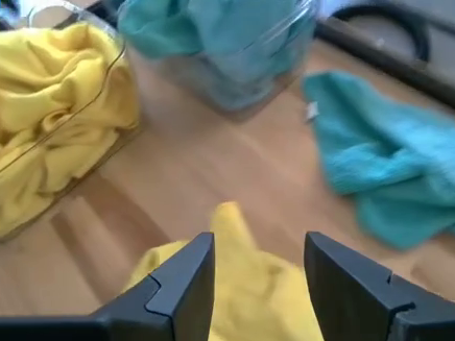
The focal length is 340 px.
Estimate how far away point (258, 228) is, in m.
0.337
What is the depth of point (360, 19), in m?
1.757
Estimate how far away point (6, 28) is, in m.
0.531
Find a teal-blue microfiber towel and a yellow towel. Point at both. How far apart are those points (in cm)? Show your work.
Teal-blue microfiber towel: pixel (436, 177), depth ≈ 29.9 cm
Yellow towel: pixel (42, 88), depth ≈ 34.7 cm
Gap across the image ≈ 39.0 cm
Depth gap = 34.7 - 29.9 = 4.8 cm
Total distance = √(gap across the image² + depth gap²) = √(39.0² + 4.8²) = 39.3 cm
